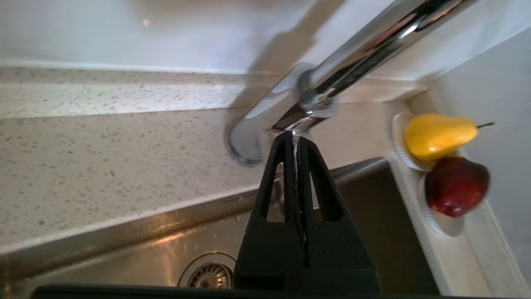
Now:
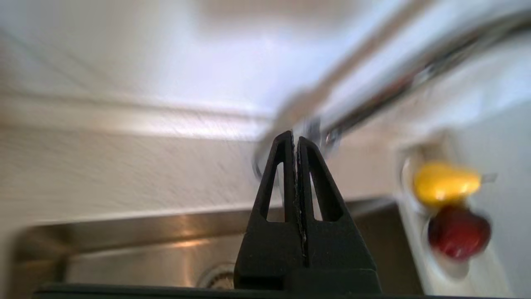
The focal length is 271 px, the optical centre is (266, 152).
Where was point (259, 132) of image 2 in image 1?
[227, 95]
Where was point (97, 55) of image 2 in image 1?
out of view
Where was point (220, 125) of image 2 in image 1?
[175, 95]
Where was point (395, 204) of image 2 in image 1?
[386, 163]
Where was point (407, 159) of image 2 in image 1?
[395, 113]
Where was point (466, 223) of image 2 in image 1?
[464, 176]
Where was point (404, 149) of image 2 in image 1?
[390, 100]
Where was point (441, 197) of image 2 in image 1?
[435, 151]
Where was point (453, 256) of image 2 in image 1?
[452, 214]
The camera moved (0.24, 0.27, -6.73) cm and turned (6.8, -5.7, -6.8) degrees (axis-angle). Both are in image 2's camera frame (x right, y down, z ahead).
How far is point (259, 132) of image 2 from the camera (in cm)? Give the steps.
Same point in image 1: (227, 95)
Lens distortion: small
Corrected for the turn = (227, 95) rotated by (-6.8, 5.7, 6.8) degrees = (260, 126)
Shift in y = 126 - 132 = -6 px, too small to triangulate
Depth ≈ 35.5 cm
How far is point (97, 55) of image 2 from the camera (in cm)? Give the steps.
Same point in image 1: out of view, so can't triangulate
Depth ≈ 19.9 cm
